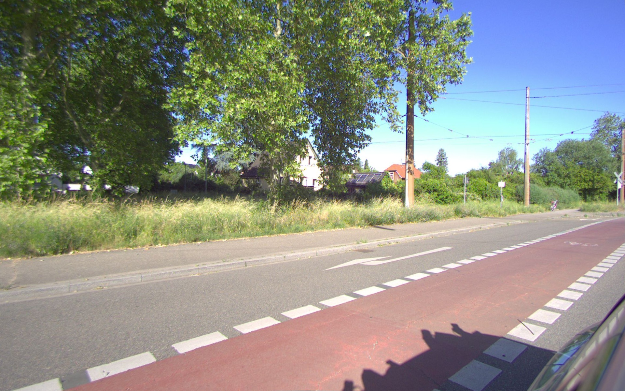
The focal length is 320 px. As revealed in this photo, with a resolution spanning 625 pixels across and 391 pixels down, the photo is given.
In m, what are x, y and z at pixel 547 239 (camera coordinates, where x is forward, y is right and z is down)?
(10.94, 8.10, 1.55)

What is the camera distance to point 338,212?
45.3 ft

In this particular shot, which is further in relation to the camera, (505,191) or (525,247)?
(505,191)

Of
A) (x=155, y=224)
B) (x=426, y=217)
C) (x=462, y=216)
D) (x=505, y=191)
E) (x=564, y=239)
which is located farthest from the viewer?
(x=505, y=191)

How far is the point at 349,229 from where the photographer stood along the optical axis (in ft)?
38.1

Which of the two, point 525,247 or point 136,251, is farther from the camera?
point 525,247

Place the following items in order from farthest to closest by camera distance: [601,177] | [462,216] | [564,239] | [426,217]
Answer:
[601,177] → [462,216] → [426,217] → [564,239]

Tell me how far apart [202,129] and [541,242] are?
1262 cm

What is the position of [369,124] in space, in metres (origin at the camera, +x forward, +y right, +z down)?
(15.00, 2.82, -3.02)

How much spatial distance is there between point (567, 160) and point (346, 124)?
169 feet

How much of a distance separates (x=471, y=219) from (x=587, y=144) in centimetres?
4890

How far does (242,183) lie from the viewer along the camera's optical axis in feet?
150

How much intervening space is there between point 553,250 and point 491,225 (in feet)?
22.6

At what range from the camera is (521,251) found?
8.63 metres

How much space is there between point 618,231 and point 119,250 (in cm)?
1851

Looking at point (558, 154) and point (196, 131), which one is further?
point (558, 154)

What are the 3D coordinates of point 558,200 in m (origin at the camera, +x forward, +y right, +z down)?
(29.51, 22.85, 0.79)

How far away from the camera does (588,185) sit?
1876 inches

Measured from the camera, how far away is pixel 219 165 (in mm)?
48354

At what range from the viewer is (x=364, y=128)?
15.4m

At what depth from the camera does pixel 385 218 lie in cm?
1323

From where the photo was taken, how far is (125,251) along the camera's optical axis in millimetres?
7218

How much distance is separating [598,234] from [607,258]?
641 cm
